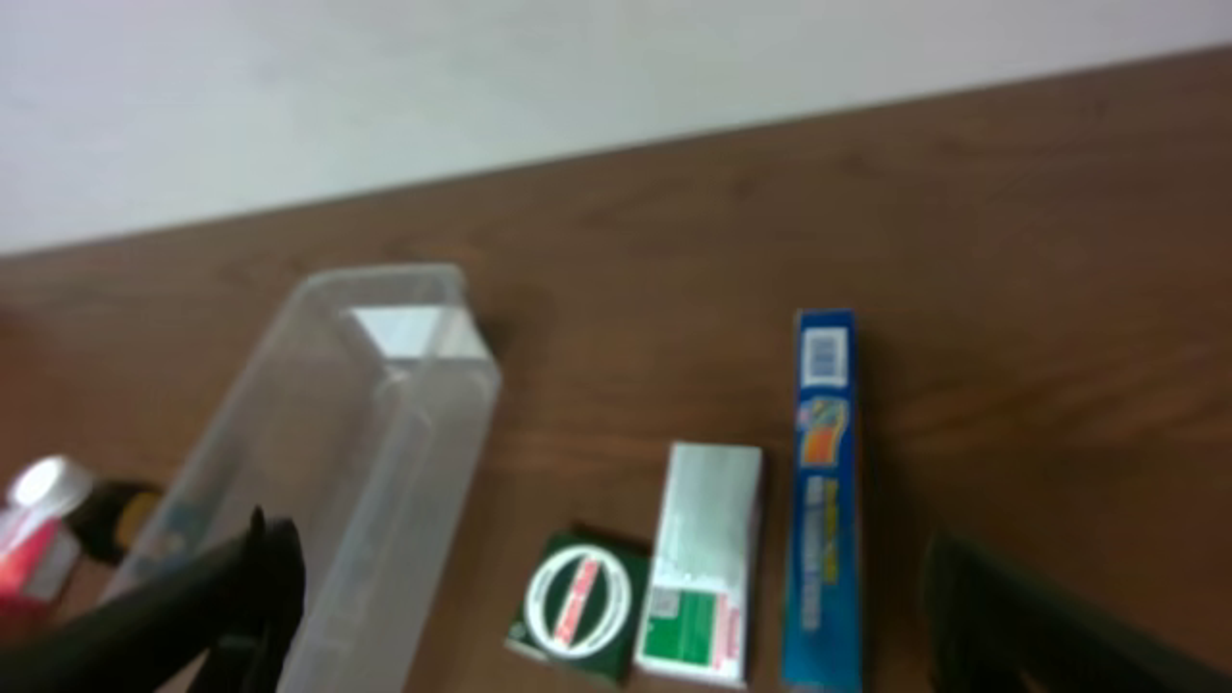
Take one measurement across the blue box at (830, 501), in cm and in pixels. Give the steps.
Real span ~ 2.4 cm
Opposite edges: (792, 501), (857, 501)
Span in pixels = 857 - 792 = 65 px
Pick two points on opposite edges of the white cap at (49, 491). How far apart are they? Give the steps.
Real span ~ 3.0 cm
Opposite edges: (46, 510), (56, 458)
Span in pixels = sqrt((56 - 46)**2 + (510 - 458)**2) = 53 px
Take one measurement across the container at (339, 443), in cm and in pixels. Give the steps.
Real span ~ 15.4 cm
Opposite edges: (223, 405), (454, 524)
Span in pixels = sqrt((454 - 223)**2 + (524 - 405)**2) = 260 px
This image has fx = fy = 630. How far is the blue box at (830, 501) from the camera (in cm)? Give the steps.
Distance = focal length * real span / span in pixels = 630 * 2.4 / 65 = 23.3 cm
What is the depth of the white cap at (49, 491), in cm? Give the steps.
Distance = focal length * real span / span in pixels = 630 * 3.0 / 53 = 35.7 cm
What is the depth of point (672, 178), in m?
0.56
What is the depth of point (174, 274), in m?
0.67
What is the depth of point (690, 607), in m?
0.31
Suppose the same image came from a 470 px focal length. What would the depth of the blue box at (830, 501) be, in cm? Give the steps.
Distance = focal length * real span / span in pixels = 470 * 2.4 / 65 = 17.4 cm
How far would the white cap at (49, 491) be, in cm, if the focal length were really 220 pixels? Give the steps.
Distance = focal length * real span / span in pixels = 220 * 3.0 / 53 = 12.5 cm
